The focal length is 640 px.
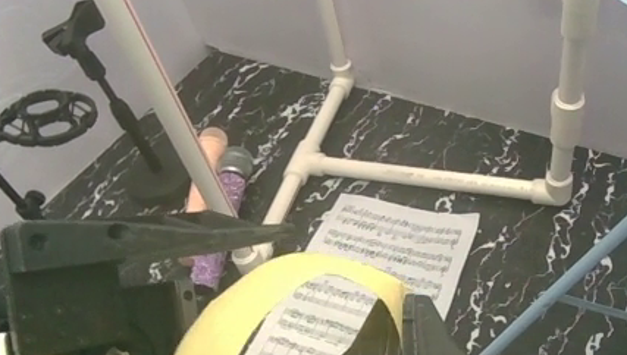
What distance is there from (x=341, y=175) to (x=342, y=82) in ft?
0.605

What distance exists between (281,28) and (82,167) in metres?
0.388

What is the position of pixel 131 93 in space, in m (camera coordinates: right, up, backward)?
(-0.309, 0.144, -1.180)

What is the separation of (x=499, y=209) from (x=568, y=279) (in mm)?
283

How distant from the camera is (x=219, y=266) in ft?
2.731

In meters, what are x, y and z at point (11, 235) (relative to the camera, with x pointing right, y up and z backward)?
(-0.129, -0.026, -0.297)

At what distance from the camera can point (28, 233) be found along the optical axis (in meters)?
0.296

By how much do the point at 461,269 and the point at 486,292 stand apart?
0.047 m

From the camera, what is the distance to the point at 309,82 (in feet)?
3.609

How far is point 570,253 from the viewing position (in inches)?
29.30

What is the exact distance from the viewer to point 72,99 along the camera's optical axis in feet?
2.510

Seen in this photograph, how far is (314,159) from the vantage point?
927 mm

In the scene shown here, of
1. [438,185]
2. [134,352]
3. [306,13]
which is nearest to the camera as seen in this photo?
[134,352]

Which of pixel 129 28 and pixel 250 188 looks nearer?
pixel 129 28

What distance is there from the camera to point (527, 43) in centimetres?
81.2

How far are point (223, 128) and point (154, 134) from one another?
0.388 feet

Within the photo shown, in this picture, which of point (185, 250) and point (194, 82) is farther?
point (194, 82)

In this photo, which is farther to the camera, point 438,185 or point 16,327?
point 438,185

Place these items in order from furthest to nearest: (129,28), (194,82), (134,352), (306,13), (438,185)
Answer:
(194,82)
(306,13)
(438,185)
(129,28)
(134,352)

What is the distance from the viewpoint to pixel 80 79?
1097mm

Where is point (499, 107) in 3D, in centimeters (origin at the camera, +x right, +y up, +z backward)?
(27.4, 10.3, -91.4)

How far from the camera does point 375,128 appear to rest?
3.228ft

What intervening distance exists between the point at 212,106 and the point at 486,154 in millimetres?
475
